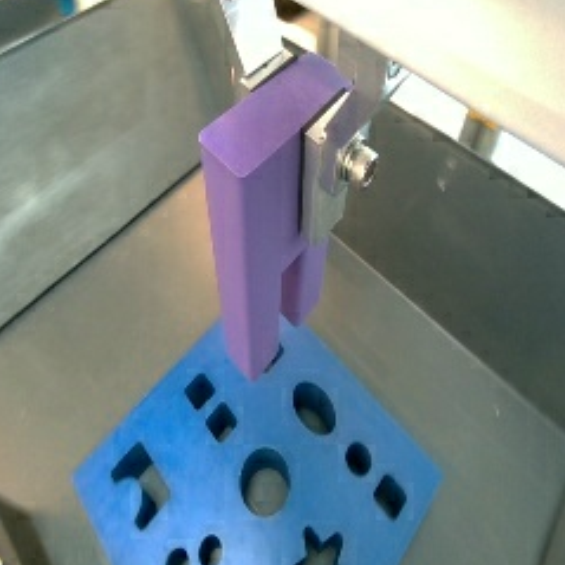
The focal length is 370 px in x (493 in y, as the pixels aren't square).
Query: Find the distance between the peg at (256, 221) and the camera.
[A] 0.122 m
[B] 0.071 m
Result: A
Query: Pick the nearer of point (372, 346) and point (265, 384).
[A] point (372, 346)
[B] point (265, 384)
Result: B
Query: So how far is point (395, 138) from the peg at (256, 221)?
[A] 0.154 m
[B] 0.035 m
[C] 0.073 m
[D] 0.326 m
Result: D
